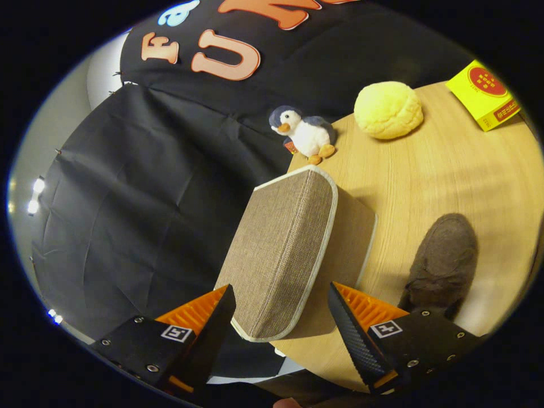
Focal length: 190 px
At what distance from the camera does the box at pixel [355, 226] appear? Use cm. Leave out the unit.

26.8

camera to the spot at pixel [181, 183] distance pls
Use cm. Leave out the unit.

81.3

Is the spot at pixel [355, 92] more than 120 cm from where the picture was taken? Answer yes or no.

No.

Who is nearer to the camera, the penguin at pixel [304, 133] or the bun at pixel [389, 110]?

bun

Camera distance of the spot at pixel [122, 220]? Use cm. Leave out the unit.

65.4

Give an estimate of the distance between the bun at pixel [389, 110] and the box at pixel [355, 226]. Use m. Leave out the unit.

0.268

